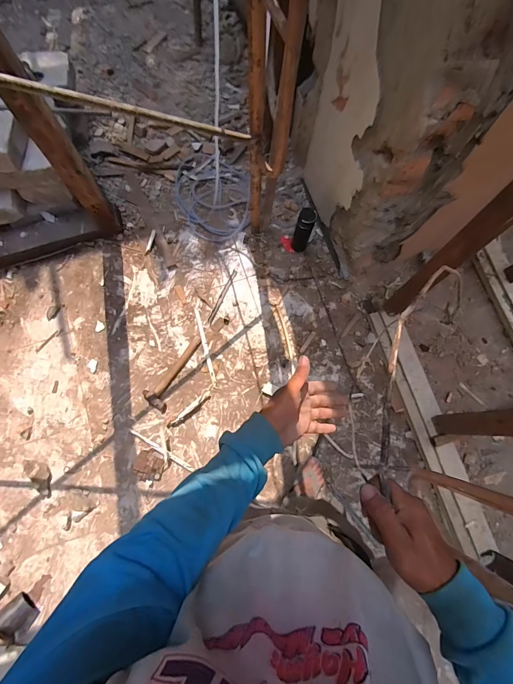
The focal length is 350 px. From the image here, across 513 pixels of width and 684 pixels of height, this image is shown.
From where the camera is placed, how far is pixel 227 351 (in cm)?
142.0

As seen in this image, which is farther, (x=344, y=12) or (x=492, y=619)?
(x=344, y=12)

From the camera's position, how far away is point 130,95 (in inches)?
68.15

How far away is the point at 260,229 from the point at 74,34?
61.74 inches

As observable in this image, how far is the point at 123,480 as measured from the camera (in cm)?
130.9

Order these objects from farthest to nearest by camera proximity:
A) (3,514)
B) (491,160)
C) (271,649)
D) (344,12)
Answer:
(3,514), (491,160), (344,12), (271,649)

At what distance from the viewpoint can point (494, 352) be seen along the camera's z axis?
4.733 ft

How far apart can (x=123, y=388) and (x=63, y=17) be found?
6.982 ft

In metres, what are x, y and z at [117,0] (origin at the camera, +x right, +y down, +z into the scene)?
(-0.790, -1.941, 1.962)

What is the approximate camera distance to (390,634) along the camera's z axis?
35.0 cm

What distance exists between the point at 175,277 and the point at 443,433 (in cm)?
121.8

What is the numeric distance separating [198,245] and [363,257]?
27.78 inches

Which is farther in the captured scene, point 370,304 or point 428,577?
point 370,304

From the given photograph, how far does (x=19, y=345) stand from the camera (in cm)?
141.6

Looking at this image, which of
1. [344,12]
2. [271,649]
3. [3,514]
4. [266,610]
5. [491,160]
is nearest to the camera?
[271,649]

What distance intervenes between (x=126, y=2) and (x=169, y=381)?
2181 millimetres

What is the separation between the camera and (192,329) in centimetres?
143.7

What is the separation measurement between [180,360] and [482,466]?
1.280m

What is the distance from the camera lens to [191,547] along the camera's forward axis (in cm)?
38.2

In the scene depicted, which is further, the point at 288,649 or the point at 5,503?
the point at 5,503

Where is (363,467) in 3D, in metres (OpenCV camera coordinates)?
(0.412, 0.481, 1.324)

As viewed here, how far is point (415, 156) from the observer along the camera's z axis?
0.911 meters

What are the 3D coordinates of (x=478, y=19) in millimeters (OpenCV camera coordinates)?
(393, -569, 610)
